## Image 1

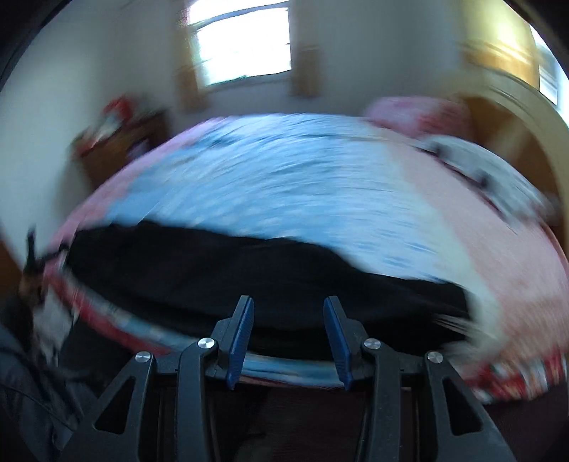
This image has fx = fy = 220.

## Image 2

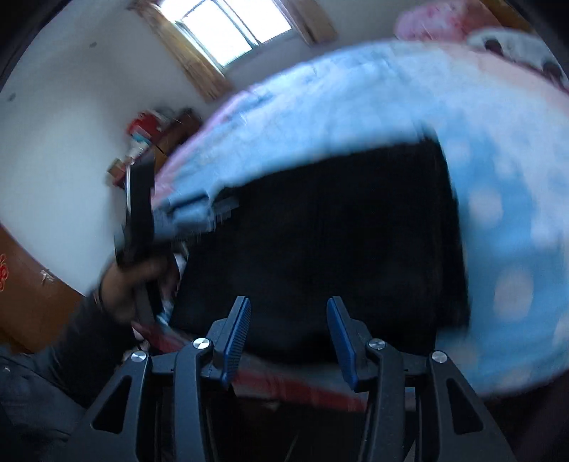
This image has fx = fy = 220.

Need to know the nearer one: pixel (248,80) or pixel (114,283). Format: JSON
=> {"result": "pixel (114,283)"}
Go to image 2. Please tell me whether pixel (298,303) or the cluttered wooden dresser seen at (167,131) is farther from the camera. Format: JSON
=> {"result": "cluttered wooden dresser seen at (167,131)"}
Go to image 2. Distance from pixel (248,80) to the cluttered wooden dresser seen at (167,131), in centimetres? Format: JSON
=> {"result_cm": 103.6}
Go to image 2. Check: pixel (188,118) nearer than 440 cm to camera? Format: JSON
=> {"result": true}
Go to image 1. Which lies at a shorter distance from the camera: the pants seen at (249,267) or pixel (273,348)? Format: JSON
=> {"result": "pixel (273,348)"}
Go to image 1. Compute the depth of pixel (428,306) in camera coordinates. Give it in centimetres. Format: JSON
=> {"result_cm": 17.3}
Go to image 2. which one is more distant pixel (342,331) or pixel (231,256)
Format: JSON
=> {"result": "pixel (231,256)"}
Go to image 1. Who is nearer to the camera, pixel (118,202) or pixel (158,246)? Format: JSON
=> {"result": "pixel (158,246)"}
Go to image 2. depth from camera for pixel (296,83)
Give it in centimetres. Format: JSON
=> {"result_cm": 70.9}
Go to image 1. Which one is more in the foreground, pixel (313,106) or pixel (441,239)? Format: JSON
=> {"result": "pixel (441,239)"}
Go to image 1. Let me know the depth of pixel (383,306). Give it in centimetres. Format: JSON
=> {"result_cm": 19.7}
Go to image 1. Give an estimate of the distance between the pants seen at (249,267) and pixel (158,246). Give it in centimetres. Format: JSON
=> {"result_cm": 22.5}
